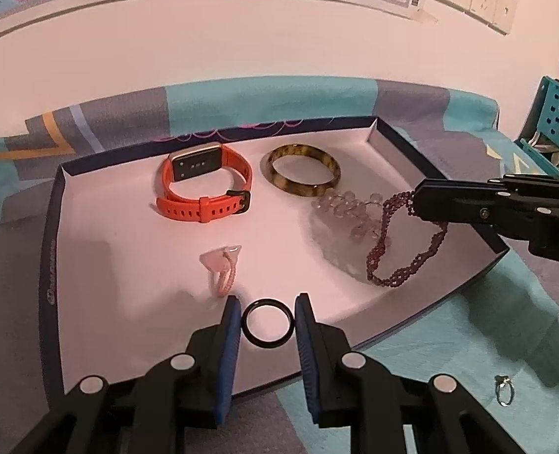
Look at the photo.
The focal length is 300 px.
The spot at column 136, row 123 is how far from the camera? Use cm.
25 cm, roughly.

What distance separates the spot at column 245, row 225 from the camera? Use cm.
Close to 21 cm.

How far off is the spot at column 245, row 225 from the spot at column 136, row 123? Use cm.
15 cm or so.

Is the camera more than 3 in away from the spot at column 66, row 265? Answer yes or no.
Yes.

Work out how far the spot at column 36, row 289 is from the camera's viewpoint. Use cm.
Close to 15 cm.

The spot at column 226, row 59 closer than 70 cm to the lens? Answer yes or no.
Yes.

